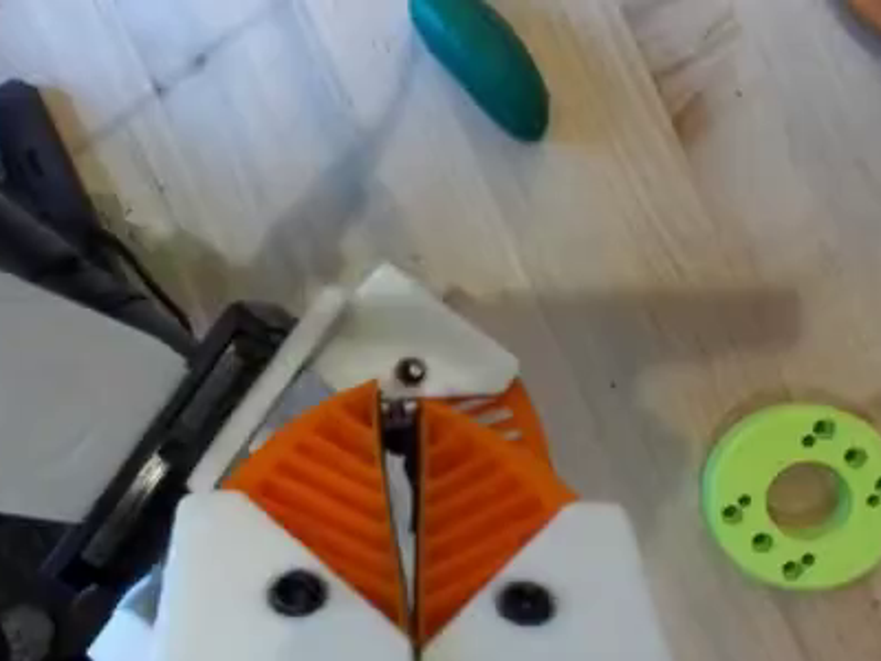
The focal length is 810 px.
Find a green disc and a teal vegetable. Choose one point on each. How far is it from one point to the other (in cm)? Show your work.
Green disc: at (802, 558), depth ≈ 38.8 cm
Teal vegetable: at (474, 45), depth ≈ 37.6 cm
Offset across the image ≈ 29.0 cm
Depth offset = 38.8 - 37.6 = 1.2 cm
Total distance = √(offset across the image² + depth offset²) = √(29.0² + 1.2²) = 29.0 cm
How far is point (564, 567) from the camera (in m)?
0.153
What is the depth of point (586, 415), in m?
0.409
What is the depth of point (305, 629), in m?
0.136
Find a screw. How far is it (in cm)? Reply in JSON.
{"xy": [298, 587], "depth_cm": 14.4}
